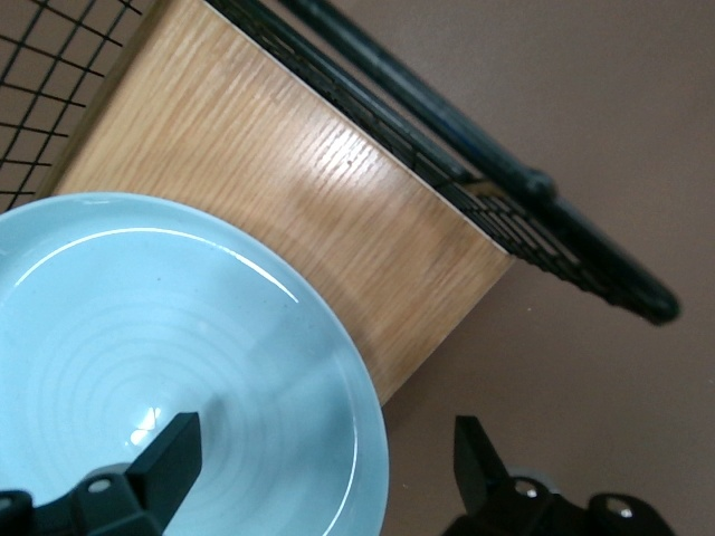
- sideways move to the plate at (168, 356): 6.2cm to the left.
- measured depth of the plate at (168, 356): 16.4cm.
- vertical aim offset for the plate at (168, 356), gripper frame: 2.6cm up.
